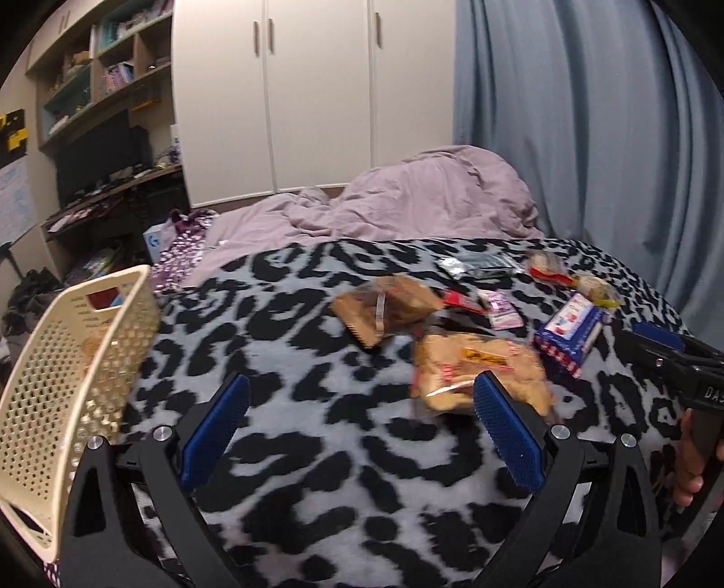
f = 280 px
Tell me if the brown packet at column 388, row 303 would slide into a 2 centimeters opening without touching the sides.
(a) No
(b) Yes
-> a
Estimate how far from the lens the brown packet at column 388, row 303 is.
(a) 20.8 centimeters
(b) 43.2 centimeters
-> a
